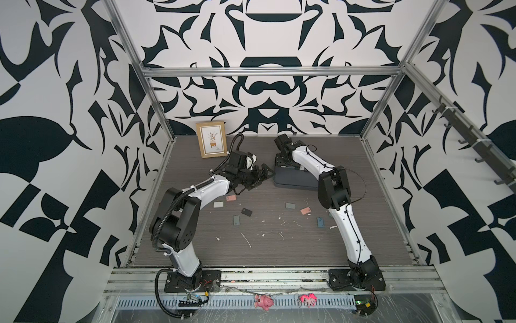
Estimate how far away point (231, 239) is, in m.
0.86
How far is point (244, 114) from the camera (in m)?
1.15
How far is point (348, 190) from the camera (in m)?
0.68
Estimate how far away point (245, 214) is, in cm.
92.7
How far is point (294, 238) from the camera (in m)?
0.86
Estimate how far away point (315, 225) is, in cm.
88.9
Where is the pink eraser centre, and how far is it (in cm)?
(303, 211), 92.7 cm
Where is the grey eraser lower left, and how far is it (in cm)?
(236, 218), 90.1 cm
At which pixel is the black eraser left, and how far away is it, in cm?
(246, 212), 93.0 cm
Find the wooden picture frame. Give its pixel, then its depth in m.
(212, 139), 1.081 m
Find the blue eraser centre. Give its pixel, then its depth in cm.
(320, 220), 89.5 cm
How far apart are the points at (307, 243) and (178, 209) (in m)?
0.56
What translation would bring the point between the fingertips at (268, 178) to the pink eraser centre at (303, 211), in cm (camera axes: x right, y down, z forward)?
16.3, 15.4, 2.9
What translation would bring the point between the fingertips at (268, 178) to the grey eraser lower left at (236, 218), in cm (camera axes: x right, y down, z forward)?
-14.1, 17.9, 0.4
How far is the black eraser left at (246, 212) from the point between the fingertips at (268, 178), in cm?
18.8
